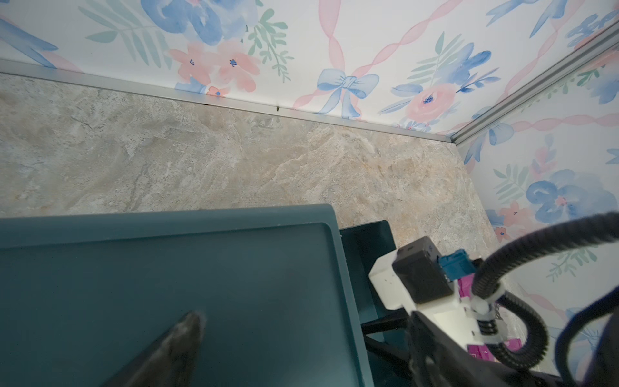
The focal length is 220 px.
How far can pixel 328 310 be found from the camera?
0.12m

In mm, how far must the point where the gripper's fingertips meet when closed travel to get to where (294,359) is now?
27

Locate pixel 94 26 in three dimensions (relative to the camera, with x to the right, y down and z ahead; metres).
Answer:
(-0.286, -0.218, 0.293)

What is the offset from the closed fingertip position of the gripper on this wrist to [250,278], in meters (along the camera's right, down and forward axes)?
(-0.028, -0.012, 0.016)

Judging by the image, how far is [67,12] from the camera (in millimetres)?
276

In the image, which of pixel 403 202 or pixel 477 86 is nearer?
pixel 403 202

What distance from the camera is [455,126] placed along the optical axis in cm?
69.0

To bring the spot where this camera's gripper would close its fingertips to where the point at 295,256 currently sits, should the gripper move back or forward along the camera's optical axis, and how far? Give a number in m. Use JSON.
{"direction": "forward", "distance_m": 0.029}

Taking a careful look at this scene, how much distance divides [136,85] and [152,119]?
6.6cm

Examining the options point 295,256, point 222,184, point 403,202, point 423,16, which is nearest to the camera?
point 295,256

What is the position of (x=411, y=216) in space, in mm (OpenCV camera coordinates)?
(242, 41, 492)

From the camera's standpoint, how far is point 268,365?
101 mm

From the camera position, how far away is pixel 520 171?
0.60 m

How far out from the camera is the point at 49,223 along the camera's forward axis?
8.7 cm

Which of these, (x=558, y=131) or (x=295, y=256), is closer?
(x=295, y=256)

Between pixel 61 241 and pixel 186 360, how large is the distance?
2.65 inches

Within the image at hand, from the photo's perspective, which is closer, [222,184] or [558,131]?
[222,184]

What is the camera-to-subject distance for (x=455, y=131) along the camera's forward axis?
71.3 centimetres

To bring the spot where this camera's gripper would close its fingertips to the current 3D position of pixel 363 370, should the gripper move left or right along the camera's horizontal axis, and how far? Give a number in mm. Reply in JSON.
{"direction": "right", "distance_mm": 31}

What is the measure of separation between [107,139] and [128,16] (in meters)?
0.16

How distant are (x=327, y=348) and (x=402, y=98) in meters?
0.56

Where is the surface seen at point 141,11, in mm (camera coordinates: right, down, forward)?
(-220, -234, 291)

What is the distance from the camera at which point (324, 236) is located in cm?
13.7

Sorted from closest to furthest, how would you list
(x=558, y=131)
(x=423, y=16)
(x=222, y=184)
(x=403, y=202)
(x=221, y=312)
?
(x=221, y=312) → (x=222, y=184) → (x=423, y=16) → (x=403, y=202) → (x=558, y=131)

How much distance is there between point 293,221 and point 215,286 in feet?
0.17

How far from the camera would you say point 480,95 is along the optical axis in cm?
57.8

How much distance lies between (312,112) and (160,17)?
306 mm
